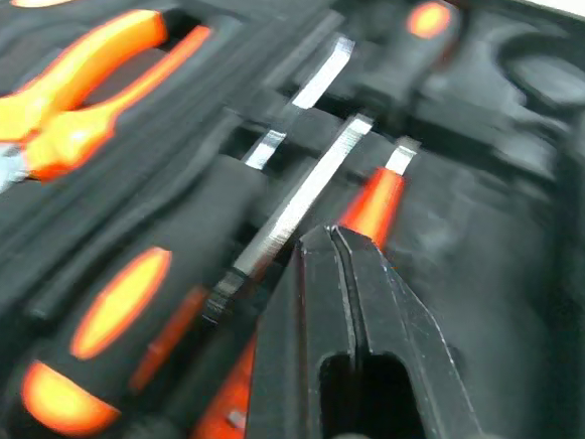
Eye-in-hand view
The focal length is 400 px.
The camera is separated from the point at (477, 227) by 0.124 m.
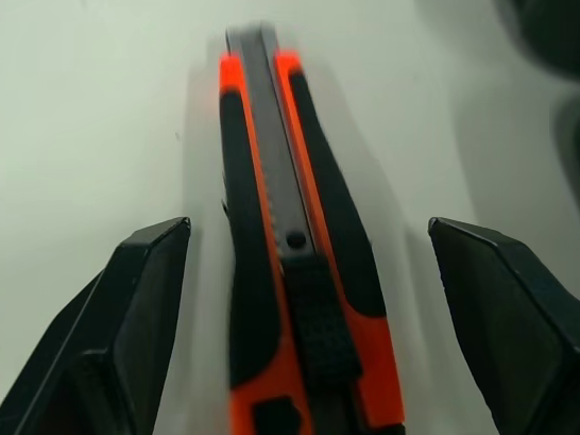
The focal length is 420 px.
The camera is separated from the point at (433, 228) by 0.105 m.
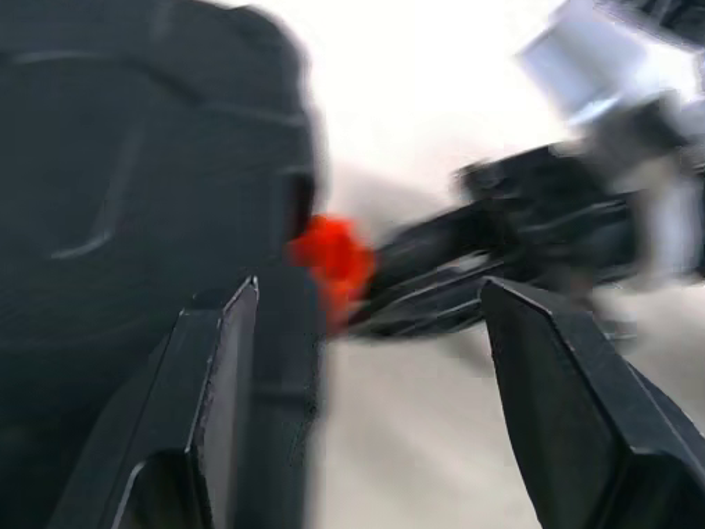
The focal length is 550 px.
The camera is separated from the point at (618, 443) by 0.063 m.
